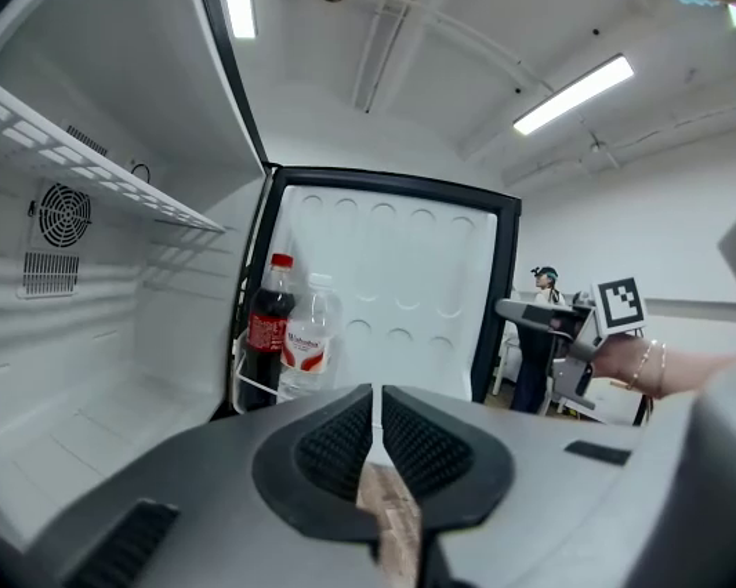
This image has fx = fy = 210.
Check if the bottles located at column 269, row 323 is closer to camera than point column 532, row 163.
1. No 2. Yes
2
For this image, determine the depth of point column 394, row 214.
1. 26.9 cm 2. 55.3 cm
1
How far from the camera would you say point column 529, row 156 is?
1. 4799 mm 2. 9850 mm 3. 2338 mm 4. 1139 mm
3
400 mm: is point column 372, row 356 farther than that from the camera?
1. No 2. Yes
1
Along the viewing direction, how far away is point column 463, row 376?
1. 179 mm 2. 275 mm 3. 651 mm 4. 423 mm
2
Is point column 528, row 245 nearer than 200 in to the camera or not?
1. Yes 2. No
1
